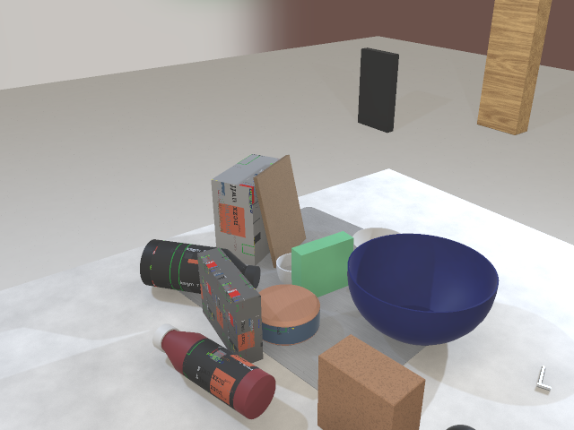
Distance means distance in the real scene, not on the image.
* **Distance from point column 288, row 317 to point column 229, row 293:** 87 millimetres
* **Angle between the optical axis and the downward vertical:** 63 degrees
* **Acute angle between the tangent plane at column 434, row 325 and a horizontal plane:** 83 degrees
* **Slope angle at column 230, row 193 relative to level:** 90 degrees
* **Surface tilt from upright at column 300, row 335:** 0 degrees
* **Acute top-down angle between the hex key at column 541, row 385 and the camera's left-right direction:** 60 degrees
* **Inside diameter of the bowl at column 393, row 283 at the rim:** 167 millimetres
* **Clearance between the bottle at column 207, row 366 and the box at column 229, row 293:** 11 millimetres
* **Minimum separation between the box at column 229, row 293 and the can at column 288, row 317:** 9 millimetres
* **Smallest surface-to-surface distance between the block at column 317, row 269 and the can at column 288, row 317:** 7 millimetres
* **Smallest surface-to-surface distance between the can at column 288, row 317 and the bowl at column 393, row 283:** 40 millimetres
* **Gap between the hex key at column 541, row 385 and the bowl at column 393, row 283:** 80 millimetres
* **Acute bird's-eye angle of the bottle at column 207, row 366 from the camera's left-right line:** 40 degrees
